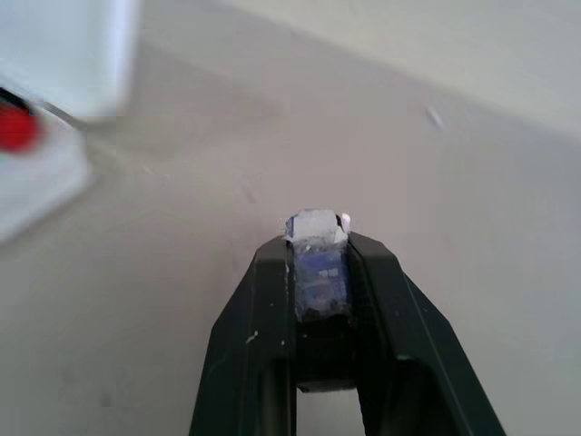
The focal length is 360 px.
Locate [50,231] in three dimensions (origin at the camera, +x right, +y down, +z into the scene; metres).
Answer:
(-0.082, 0.005, 0.124)

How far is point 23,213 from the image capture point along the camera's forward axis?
0.12 m

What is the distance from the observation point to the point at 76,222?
0.419 feet

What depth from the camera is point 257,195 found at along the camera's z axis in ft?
0.48

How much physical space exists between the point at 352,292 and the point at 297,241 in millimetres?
19

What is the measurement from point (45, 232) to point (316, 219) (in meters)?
0.10

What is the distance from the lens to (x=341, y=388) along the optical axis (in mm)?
70

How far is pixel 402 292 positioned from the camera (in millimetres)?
65

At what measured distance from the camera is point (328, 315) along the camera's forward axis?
7.1cm

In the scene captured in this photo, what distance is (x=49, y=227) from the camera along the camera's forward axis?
12.5 centimetres

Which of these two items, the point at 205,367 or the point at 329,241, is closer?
the point at 205,367

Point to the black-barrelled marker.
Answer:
[14,128]

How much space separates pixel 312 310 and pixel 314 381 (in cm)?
1.3

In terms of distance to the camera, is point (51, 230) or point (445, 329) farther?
point (51, 230)

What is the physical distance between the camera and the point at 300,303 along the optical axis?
0.07 m

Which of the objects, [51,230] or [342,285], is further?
[51,230]

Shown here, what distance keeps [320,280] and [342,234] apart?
1.4cm

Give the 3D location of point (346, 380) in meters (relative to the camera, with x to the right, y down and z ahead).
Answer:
(0.012, 0.032, 0.069)
